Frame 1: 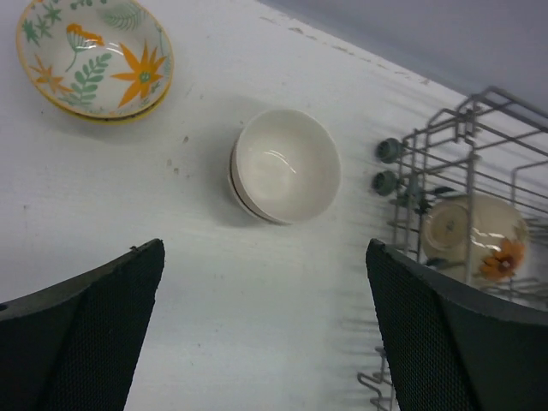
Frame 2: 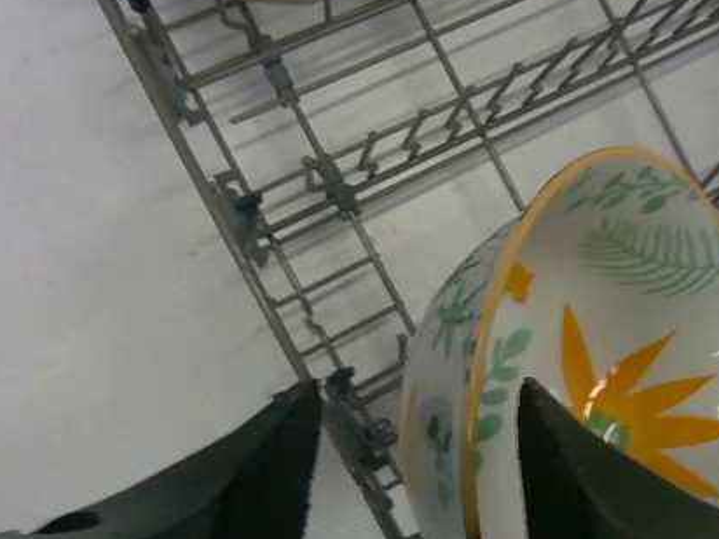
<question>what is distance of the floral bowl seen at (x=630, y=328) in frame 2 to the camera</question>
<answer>21.1 cm</answer>
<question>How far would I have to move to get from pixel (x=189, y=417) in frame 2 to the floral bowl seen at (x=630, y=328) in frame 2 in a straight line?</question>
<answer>26.1 cm</answer>
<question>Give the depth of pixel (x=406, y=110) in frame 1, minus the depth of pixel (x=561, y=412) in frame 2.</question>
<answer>39.0 cm</answer>
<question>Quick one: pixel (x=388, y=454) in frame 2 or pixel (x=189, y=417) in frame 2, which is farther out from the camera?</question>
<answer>pixel (x=189, y=417) in frame 2</answer>
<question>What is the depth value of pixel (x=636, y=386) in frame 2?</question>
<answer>21.2 cm</answer>
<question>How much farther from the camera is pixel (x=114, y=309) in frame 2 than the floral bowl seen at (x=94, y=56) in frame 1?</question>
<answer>6.5 cm</answer>
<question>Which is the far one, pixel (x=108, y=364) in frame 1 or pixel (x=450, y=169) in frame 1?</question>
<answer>pixel (x=450, y=169) in frame 1</answer>
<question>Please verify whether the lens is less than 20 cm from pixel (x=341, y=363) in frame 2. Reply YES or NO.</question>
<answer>NO</answer>
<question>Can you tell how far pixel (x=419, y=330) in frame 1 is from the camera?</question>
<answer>9.2 cm</answer>
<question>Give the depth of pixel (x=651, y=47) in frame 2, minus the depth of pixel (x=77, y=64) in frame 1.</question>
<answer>11.2 cm</answer>
